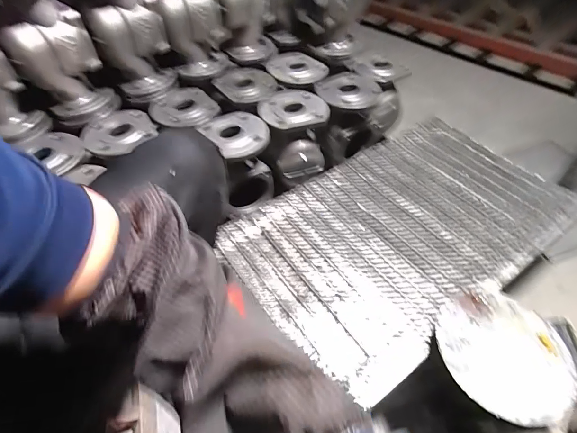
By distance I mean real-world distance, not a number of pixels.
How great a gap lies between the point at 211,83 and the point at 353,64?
39.0 cm

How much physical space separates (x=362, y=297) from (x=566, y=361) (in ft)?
0.91

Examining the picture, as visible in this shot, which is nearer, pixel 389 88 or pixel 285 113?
pixel 285 113

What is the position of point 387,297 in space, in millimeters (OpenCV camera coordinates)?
(162, 133, 550)

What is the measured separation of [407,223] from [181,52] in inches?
27.38

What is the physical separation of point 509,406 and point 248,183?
597 millimetres

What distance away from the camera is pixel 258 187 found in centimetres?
79.6

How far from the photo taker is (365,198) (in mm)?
701

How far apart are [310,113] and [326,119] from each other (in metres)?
0.04

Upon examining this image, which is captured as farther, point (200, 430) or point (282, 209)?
point (282, 209)

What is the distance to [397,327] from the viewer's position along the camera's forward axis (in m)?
0.52

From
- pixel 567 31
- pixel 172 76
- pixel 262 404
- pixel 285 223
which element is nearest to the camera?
pixel 262 404

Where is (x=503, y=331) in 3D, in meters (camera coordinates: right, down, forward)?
(0.297, 0.160, 0.463)

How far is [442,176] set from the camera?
0.73 meters

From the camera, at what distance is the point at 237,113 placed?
2.521ft

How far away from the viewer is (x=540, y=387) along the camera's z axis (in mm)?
422

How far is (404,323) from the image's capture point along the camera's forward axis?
1.701ft

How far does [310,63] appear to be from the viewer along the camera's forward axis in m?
0.88

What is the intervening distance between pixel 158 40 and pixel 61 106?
0.27 m

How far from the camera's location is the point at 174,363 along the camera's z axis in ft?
0.69

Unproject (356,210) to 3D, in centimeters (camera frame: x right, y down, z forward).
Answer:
(13.9, -1.2, 68.3)

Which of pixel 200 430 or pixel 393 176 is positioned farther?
pixel 393 176

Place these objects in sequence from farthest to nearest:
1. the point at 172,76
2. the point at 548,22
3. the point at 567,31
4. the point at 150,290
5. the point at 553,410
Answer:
the point at 548,22
the point at 567,31
the point at 172,76
the point at 553,410
the point at 150,290
